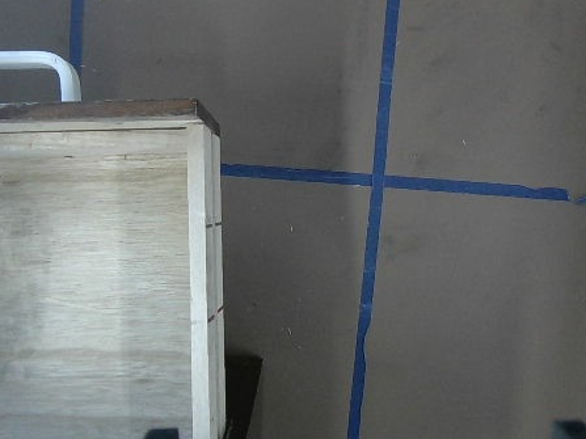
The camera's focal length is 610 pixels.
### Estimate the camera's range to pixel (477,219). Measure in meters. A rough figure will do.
0.49 m

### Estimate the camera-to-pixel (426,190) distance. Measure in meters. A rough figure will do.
0.49 m

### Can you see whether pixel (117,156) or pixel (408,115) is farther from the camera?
Pixel (408,115)

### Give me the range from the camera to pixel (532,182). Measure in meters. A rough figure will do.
0.48 m

